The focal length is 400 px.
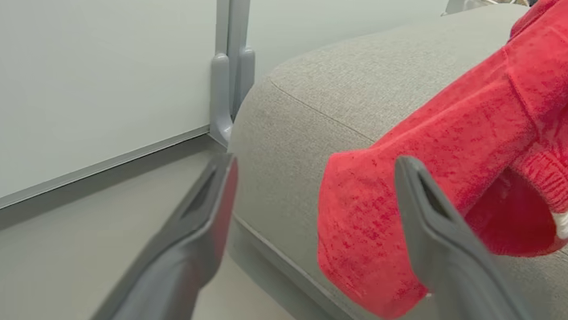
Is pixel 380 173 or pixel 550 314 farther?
pixel 550 314

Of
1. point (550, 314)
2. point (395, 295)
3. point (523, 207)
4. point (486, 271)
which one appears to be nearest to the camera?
point (486, 271)

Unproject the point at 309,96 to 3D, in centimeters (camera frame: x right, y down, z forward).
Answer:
(3.3, -7.9, 47.3)

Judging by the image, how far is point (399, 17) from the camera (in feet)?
3.88

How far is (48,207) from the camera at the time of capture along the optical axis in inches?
27.62

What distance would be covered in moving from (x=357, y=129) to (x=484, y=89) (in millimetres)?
241

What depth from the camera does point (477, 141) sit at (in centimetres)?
19.2

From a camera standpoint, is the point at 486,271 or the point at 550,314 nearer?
the point at 486,271

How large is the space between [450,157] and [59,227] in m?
0.67

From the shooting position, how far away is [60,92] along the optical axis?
585 millimetres

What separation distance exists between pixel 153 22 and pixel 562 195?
2.029ft

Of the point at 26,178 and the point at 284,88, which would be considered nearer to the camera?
the point at 284,88

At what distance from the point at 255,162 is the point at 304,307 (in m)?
0.26

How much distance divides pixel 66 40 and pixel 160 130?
0.24 metres

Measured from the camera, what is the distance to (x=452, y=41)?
0.63m

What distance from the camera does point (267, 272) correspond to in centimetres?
65.4

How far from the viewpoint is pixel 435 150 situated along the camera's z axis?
205 mm

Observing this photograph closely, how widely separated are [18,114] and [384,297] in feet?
1.83

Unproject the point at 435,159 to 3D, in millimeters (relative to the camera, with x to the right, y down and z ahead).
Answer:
(82, 0, 204)

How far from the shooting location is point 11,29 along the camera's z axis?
0.50 metres

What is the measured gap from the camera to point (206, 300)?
1.969 ft

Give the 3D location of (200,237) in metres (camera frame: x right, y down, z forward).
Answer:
(-0.016, 0.015, 0.078)

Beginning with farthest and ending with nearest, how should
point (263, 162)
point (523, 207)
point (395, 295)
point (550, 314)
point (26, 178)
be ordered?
point (26, 178) → point (263, 162) → point (550, 314) → point (395, 295) → point (523, 207)
